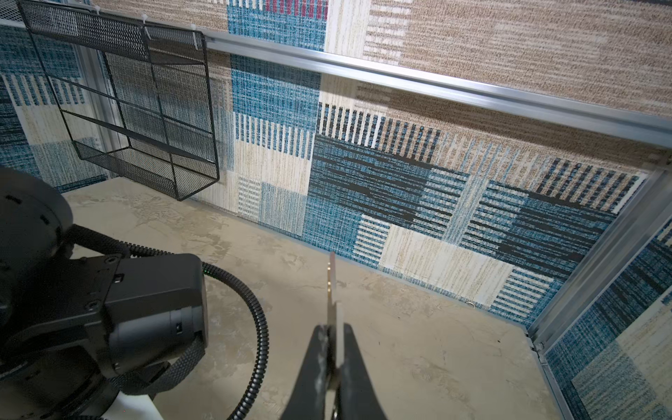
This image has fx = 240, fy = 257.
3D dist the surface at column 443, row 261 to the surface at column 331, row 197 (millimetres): 286
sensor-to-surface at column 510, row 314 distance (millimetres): 516
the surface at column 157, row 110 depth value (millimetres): 620
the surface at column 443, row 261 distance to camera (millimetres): 526
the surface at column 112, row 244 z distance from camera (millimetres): 166
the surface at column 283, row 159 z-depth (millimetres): 567
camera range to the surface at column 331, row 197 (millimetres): 563
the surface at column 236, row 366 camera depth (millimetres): 335
